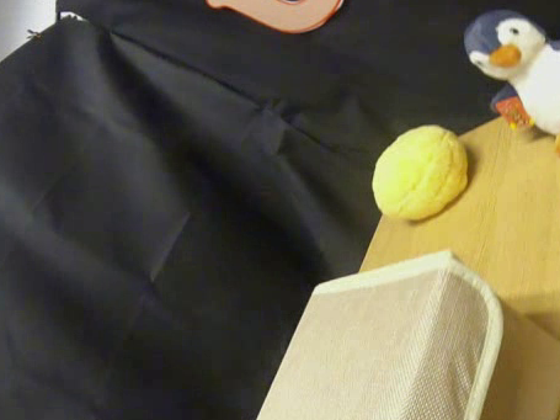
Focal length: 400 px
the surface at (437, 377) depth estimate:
0.180 metres
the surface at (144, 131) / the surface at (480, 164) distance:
0.808 metres
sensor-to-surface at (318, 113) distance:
1.057 metres
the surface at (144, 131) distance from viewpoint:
1.008 metres
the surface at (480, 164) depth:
0.578 metres
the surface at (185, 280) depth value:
0.916 metres
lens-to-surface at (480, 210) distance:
0.503 metres
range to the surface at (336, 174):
1.096 metres
